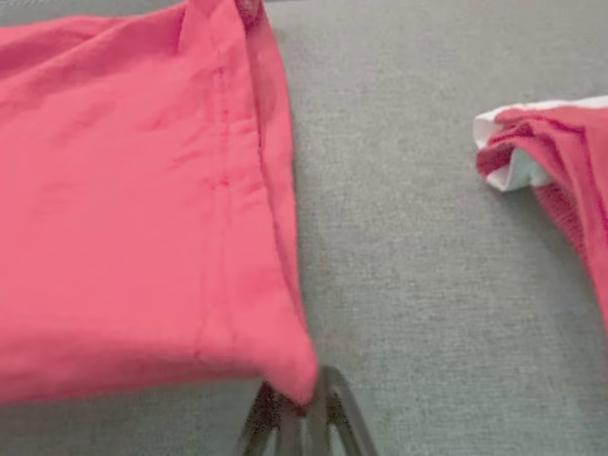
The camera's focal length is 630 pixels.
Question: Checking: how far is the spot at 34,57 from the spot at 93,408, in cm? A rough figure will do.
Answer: 19

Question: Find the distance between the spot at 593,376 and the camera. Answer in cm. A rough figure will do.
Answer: 18

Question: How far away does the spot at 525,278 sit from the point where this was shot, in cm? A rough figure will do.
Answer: 21

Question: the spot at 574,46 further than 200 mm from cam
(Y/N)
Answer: Y

